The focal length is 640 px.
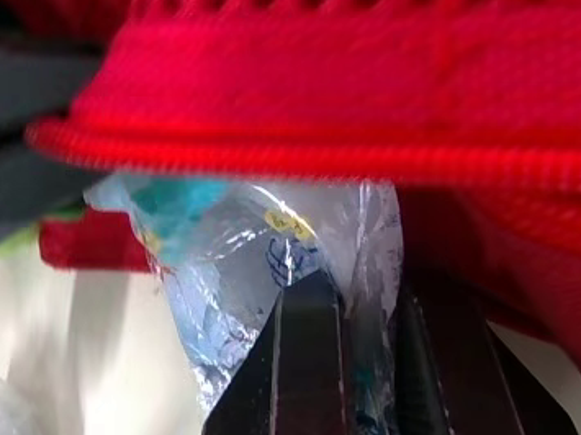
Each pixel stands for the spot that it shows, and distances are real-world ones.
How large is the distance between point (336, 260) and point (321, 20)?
31mm

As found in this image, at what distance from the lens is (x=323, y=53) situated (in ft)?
0.204

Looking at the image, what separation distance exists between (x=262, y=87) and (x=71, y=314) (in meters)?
0.118

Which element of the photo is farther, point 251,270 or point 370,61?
point 251,270

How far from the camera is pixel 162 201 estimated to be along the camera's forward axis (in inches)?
3.99

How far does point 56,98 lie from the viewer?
3.21 inches

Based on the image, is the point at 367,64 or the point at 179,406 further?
the point at 179,406

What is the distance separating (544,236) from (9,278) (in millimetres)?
157

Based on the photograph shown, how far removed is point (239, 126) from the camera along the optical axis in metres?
0.062

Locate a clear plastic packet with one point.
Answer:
(257, 246)

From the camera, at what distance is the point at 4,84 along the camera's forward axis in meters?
0.080

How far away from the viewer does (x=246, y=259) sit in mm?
101

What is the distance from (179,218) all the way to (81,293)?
69 mm

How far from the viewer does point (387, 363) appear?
0.261 feet

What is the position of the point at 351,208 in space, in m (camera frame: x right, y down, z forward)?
(0.008, -0.001, 0.081)

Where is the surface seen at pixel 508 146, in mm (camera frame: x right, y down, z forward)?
(19, -6, 57)

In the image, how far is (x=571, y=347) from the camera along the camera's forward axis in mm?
70

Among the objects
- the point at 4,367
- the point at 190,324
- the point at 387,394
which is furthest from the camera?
the point at 4,367
